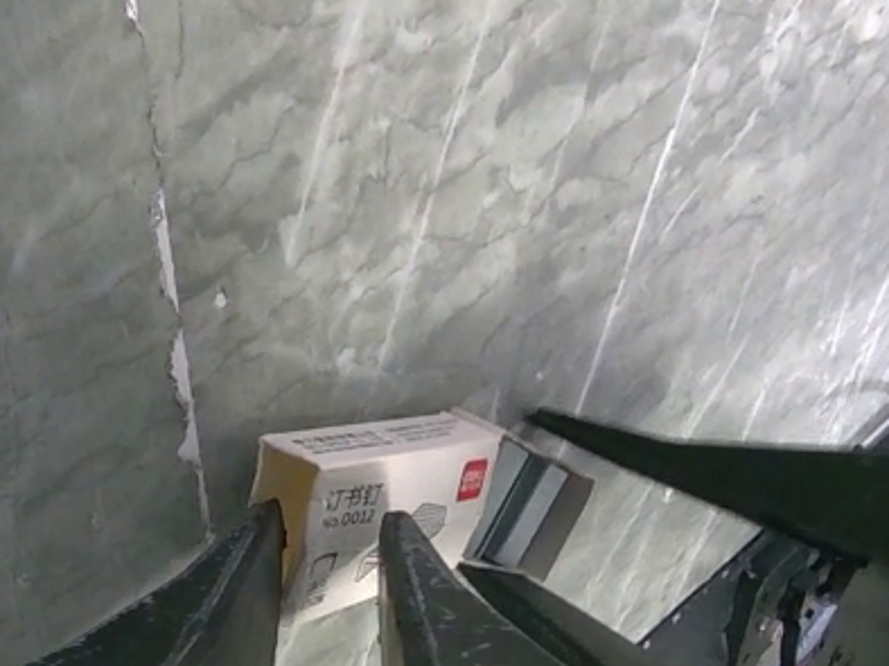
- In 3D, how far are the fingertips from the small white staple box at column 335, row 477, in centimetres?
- 1.2cm
